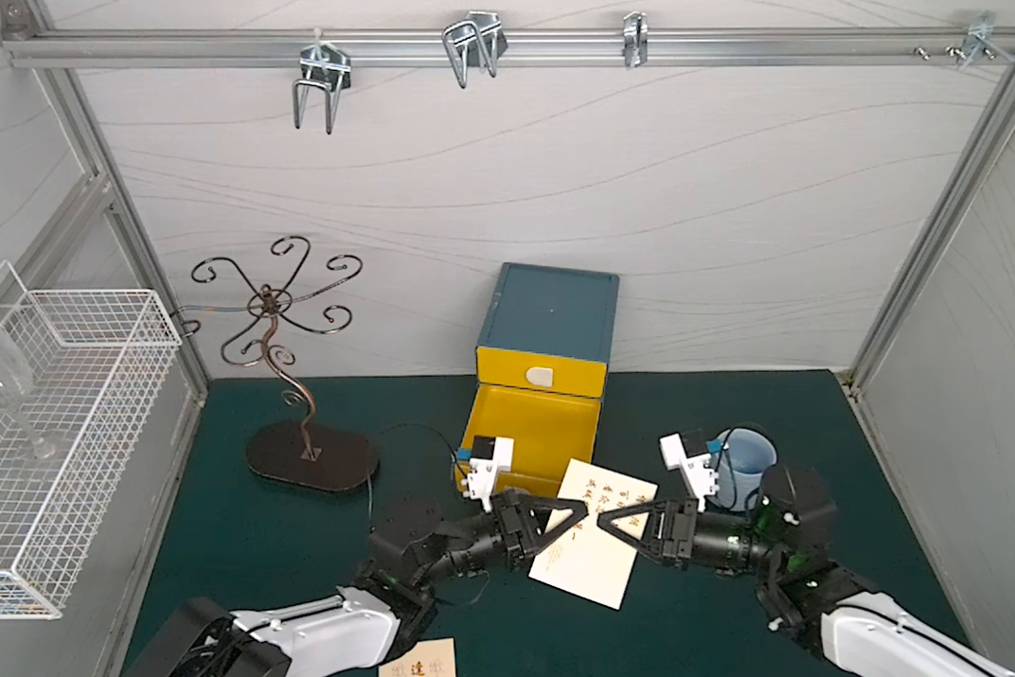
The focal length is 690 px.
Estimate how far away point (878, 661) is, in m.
0.565
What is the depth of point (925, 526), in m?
1.103
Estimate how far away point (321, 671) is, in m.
0.565
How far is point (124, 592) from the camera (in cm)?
102.6
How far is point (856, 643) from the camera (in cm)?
58.5
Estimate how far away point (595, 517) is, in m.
0.754
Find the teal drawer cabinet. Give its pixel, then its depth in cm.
(542, 310), 102.7 cm
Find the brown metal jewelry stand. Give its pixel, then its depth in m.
(313, 455), 1.112 m
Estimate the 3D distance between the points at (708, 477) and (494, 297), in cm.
45.7
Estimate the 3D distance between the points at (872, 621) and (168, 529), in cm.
93.5
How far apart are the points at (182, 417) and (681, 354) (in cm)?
88.2
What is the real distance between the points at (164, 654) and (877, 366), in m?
1.199
